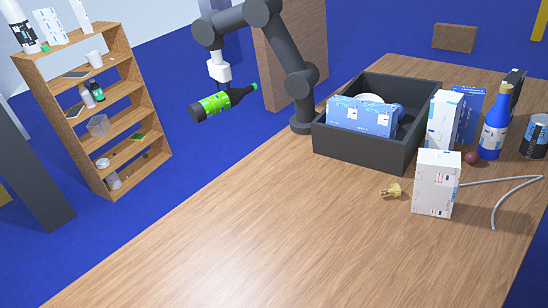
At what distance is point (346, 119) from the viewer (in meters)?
1.106

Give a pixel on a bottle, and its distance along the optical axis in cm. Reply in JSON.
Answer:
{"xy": [496, 125], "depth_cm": 98.7}

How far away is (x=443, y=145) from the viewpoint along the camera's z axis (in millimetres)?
1058

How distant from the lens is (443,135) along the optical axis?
1.040m

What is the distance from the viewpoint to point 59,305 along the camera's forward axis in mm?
867

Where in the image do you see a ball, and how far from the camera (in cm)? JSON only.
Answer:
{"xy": [472, 158], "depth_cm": 103.0}

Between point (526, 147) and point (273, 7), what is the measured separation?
0.853 metres

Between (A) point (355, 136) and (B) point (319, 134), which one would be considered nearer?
(A) point (355, 136)

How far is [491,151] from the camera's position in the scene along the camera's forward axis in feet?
3.404

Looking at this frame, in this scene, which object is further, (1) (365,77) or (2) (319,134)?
(1) (365,77)

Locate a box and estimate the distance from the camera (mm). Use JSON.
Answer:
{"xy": [443, 120], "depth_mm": 1012}

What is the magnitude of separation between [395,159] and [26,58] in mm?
1820

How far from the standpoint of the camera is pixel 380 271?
82.0 cm

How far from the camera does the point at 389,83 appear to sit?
1.327 metres

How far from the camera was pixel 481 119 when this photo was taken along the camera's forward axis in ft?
4.020

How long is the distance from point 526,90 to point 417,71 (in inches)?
16.20

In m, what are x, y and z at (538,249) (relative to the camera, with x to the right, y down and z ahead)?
(1.228, 0.446, 1.653)

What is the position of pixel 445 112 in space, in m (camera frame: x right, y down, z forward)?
(0.481, -0.117, 0.995)

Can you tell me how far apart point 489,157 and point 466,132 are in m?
0.103

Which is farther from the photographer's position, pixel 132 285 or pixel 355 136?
pixel 355 136
